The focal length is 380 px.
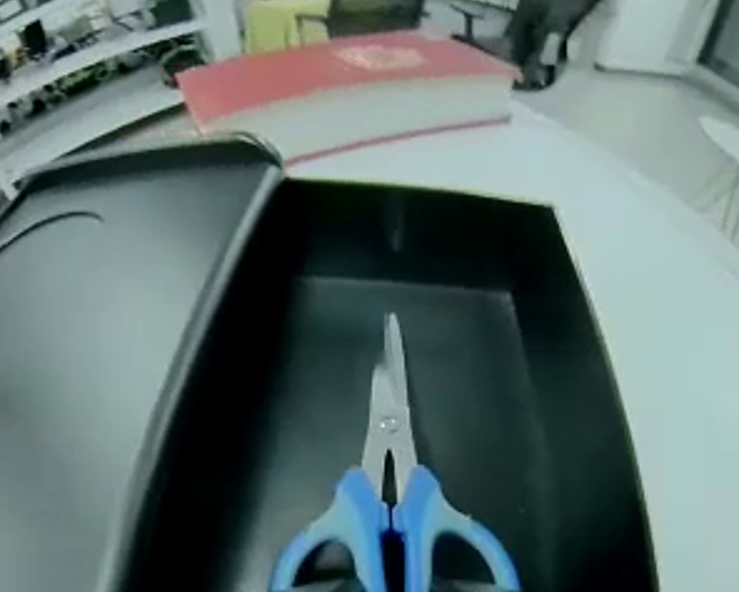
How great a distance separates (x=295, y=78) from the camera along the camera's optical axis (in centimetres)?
30.5

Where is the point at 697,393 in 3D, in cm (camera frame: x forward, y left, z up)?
(16.2, -18.2, -4.4)

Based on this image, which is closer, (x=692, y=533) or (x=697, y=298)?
(x=692, y=533)

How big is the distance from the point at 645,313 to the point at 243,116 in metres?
0.296

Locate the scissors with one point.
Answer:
[393, 525]

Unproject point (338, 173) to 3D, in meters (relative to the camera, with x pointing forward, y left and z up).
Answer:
(0.296, 0.024, 0.095)

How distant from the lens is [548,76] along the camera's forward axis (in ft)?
6.255

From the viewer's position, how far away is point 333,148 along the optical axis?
315mm

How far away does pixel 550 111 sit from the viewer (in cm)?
271.8

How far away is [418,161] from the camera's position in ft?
1.013

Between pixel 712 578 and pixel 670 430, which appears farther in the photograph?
pixel 670 430

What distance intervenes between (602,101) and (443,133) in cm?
376.3

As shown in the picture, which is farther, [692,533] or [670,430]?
[670,430]

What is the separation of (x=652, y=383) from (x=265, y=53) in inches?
17.15

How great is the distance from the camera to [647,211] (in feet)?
0.905

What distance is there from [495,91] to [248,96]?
219 mm

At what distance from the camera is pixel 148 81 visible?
8.937 feet

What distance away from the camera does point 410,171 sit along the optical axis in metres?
0.298
